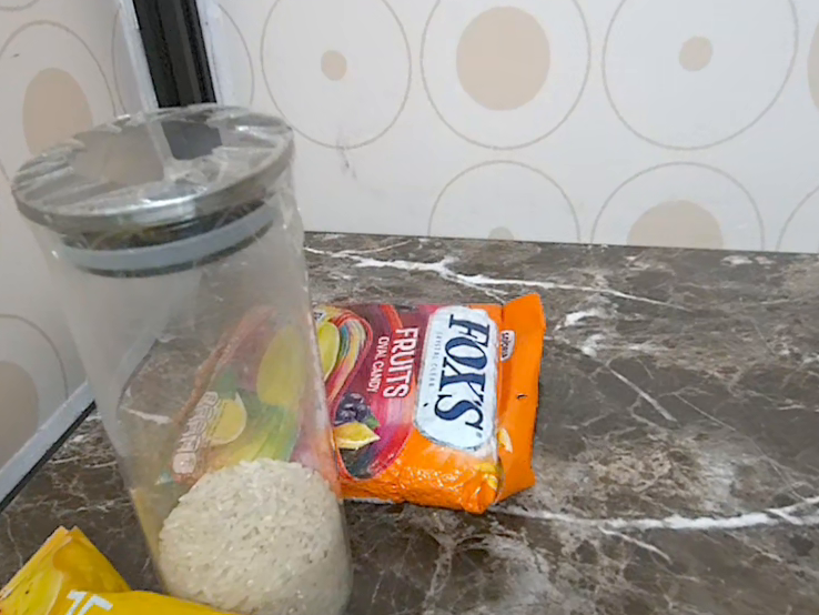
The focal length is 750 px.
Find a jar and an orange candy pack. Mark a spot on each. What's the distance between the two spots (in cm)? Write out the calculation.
Jar: pixel (160, 204), depth ≈ 16.1 cm
Orange candy pack: pixel (433, 371), depth ≈ 31.3 cm
Gap in the image plane ≈ 8.0 cm
Depth gap = 31.3 - 16.1 = 15.2 cm
Total distance = √(gap in the image plane² + depth gap²) = √(8.0² + 15.2²) = 17.2 cm
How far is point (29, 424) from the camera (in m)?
0.421
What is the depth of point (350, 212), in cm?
53.8
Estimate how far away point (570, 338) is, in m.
0.378
